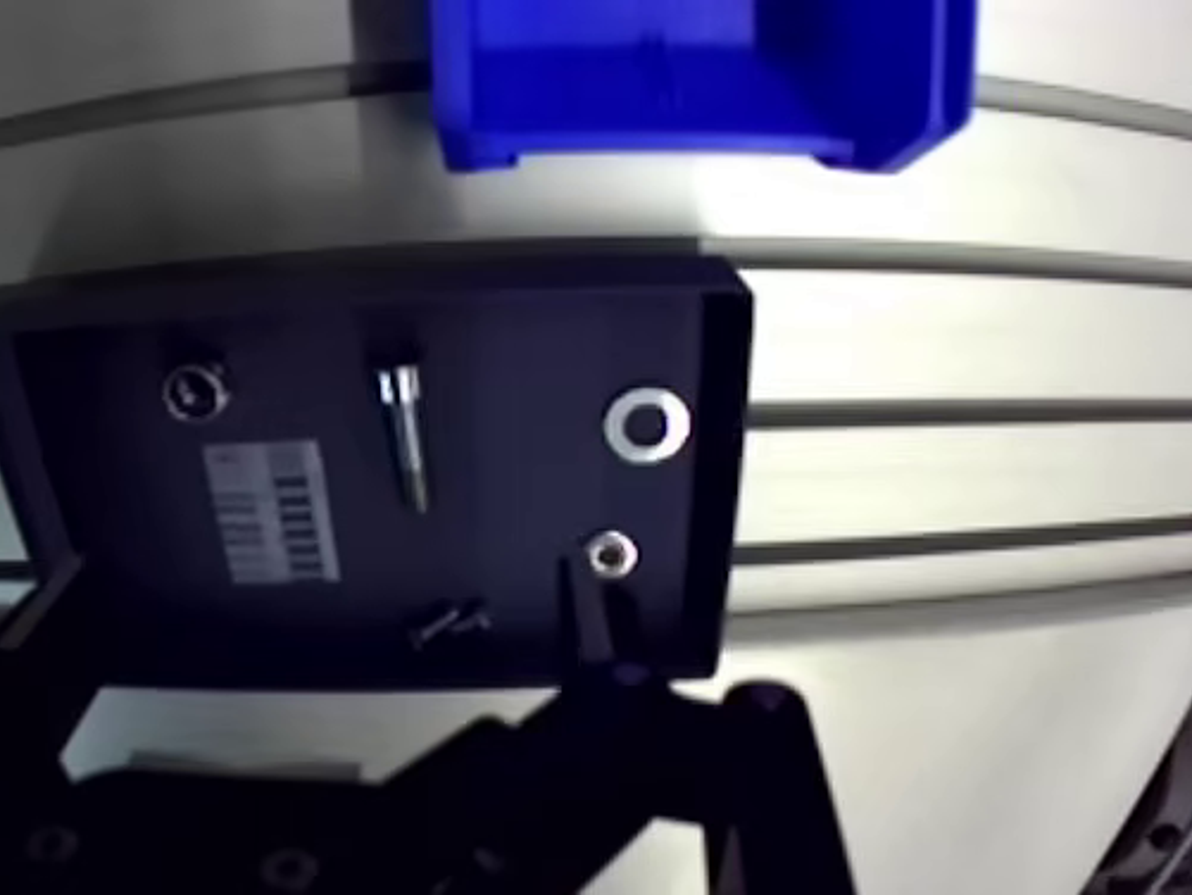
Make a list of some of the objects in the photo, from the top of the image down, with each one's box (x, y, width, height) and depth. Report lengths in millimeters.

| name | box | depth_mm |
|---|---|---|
| blue plastic bin | [431, 0, 544, 171] | 185 |
| silver metal bolt | [376, 364, 55, 150] | 238 |
| silver metal washer | [602, 386, 90, 78] | 253 |
| small dark screw | [409, 600, 84, 52] | 286 |

